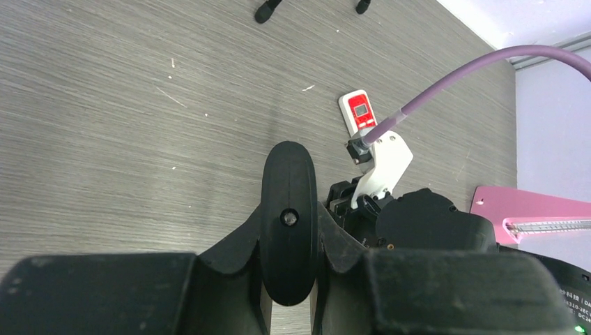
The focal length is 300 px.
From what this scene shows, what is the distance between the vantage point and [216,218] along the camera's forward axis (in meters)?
0.35

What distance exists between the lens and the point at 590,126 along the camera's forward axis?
0.70 metres

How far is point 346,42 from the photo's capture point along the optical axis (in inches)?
19.31

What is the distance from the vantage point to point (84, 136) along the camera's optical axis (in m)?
0.29

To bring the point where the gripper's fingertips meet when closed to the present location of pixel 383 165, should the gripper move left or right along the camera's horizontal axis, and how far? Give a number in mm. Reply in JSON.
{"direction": "right", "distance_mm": 85}

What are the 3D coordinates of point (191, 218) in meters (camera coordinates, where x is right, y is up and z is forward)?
(-0.115, -0.056, 0.333)

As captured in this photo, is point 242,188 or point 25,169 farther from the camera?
point 242,188

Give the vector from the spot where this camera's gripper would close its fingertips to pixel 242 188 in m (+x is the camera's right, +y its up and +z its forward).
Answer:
(-0.062, -0.006, 0.219)

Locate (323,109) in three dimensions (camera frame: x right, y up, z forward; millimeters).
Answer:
(42, 87, 451)

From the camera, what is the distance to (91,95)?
294 mm

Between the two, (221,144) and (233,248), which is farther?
(221,144)

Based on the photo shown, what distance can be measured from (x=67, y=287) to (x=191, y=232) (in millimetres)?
318

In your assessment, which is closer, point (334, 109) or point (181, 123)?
point (181, 123)

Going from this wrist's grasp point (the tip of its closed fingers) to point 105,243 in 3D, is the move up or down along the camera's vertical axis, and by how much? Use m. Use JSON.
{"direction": "down", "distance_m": 0.055}

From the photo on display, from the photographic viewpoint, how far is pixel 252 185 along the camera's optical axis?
0.38 meters

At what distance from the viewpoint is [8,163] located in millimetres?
256

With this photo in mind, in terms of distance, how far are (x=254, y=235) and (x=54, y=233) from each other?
0.885ft

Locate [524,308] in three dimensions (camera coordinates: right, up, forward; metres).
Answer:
(0.024, -0.014, 0.031)

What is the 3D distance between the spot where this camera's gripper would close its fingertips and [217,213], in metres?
0.22

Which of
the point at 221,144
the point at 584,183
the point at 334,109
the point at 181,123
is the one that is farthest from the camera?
the point at 584,183

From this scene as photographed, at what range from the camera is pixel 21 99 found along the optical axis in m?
0.27

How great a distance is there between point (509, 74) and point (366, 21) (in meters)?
0.55

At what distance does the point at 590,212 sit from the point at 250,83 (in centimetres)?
59.3

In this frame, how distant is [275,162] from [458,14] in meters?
0.81

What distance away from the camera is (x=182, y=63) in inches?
13.58

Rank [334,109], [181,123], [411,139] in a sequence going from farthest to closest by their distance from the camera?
[411,139] → [334,109] → [181,123]

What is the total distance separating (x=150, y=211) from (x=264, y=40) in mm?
261
